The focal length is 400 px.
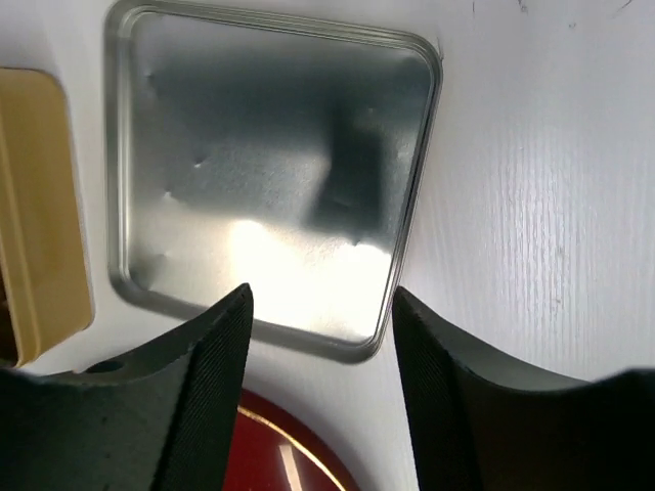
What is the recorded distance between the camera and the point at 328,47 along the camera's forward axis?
206 mm

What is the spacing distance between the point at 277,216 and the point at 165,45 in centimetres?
11.4

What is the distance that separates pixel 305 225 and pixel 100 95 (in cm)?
14.7

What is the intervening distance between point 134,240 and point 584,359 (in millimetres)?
287

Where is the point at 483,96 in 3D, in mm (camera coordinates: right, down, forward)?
(77, -74, 198)

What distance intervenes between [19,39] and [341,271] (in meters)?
0.239

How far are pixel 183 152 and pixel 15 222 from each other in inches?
3.96

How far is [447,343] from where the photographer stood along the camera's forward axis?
9.1cm

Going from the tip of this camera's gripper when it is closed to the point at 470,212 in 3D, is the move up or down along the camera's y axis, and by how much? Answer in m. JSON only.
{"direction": "up", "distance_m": 0.036}

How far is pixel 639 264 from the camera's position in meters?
0.207

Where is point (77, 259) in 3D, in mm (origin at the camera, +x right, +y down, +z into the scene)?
(-171, 10, 270)

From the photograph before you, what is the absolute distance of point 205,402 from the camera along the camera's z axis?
0.298 feet

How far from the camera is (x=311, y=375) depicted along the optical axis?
0.268m

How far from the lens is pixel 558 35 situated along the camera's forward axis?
0.605ft

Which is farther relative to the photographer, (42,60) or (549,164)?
(42,60)

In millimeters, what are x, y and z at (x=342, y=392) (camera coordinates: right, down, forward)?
(9, 98, 267)

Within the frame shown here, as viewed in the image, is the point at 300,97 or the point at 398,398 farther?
the point at 398,398

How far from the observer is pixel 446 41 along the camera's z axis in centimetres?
19.4

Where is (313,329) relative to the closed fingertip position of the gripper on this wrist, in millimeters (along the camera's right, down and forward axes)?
(-7, 36, 108)

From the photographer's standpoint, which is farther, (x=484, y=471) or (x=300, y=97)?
(x=300, y=97)

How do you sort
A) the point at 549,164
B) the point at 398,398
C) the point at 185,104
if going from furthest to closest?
1. the point at 398,398
2. the point at 185,104
3. the point at 549,164

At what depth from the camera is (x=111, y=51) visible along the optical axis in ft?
0.753

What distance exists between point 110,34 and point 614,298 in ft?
1.039

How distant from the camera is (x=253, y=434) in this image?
28.8 centimetres

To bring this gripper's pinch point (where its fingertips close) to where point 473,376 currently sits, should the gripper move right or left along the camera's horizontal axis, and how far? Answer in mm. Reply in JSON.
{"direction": "right", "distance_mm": 28}

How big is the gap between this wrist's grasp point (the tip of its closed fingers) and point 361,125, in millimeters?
106

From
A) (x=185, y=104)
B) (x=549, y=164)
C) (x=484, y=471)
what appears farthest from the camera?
(x=185, y=104)
